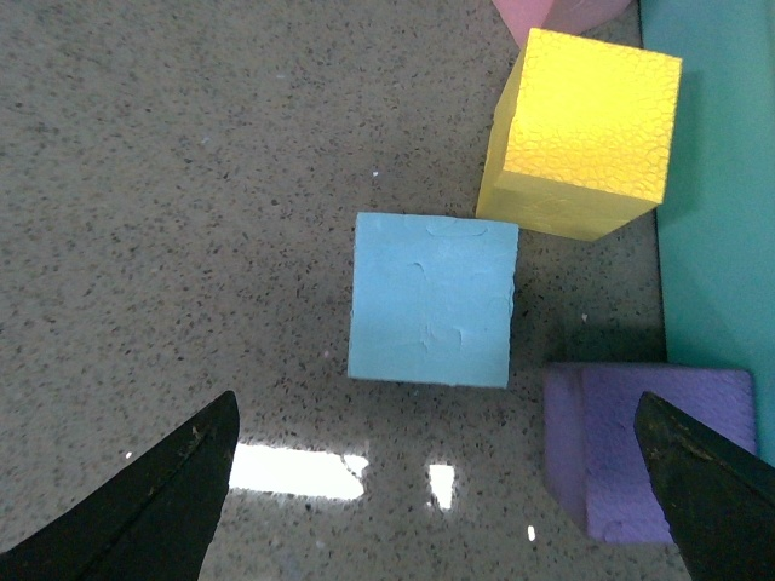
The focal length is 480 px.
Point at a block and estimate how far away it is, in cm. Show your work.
Pixel: (434, 275)
Edges: (427, 381), (437, 217)
Size in the image = √((437 - 427)² + (381 - 217)²) = 164 px
Real size ≈ 5.5 cm
Depth = focal length · real size / size in the image = 480 · 5.5 / 164 = 16.1 cm
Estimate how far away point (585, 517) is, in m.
0.158
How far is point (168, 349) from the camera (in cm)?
21.8
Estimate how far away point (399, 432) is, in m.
0.214
